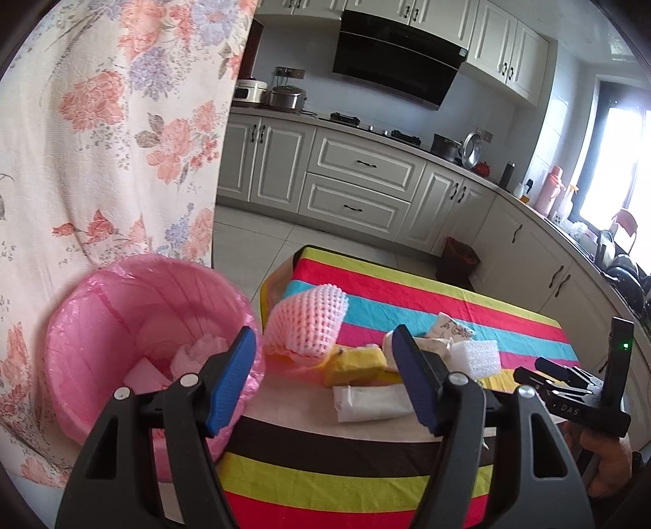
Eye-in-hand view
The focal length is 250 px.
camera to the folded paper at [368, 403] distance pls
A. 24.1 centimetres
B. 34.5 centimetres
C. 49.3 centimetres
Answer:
A
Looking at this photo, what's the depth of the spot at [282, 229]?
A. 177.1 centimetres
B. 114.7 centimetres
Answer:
A
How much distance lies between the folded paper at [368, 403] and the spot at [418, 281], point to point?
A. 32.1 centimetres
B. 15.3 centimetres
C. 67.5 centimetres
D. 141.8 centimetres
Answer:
A
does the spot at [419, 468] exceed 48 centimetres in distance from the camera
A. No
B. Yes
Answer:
A
